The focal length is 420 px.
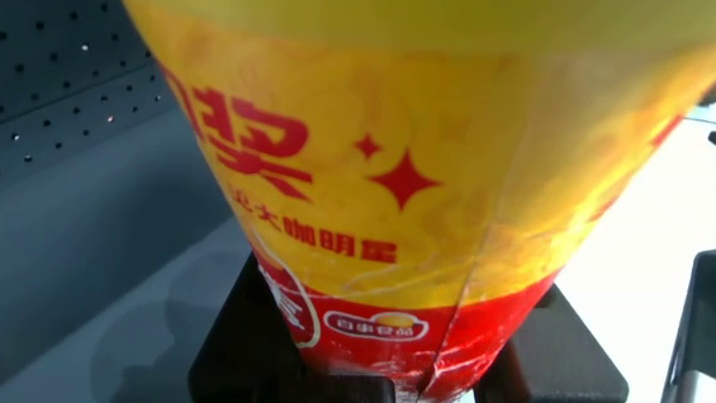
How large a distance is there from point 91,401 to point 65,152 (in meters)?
0.205

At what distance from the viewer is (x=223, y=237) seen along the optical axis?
32.0 cm

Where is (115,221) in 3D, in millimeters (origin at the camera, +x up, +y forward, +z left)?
(-15, 308, 181)

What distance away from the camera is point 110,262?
284 millimetres

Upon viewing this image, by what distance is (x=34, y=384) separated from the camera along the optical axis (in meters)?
0.225

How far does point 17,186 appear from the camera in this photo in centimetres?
31.0

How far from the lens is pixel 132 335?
255mm

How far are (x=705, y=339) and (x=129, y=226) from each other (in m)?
0.433

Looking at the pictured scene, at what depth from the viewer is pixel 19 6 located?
0.261 m

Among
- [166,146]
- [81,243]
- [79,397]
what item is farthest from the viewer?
[166,146]

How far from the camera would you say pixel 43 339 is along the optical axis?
24.2 cm

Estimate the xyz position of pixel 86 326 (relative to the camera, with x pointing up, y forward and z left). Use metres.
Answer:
(-0.077, 0.252, 0.167)

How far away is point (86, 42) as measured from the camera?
12.16 inches

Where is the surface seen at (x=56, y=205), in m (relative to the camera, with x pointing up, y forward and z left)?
(-0.003, 0.306, 0.225)

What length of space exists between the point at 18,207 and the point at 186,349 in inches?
6.75

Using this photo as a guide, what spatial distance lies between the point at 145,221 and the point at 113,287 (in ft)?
0.192

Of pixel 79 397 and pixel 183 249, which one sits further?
pixel 183 249

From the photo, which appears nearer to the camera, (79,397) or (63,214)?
(79,397)

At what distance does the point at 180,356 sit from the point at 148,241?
0.094 meters

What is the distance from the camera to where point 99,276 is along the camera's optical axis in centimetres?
27.6

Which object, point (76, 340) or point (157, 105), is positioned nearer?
point (76, 340)

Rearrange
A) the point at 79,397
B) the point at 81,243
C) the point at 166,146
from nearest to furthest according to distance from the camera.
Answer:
the point at 79,397
the point at 81,243
the point at 166,146

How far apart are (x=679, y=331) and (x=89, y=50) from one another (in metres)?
0.505
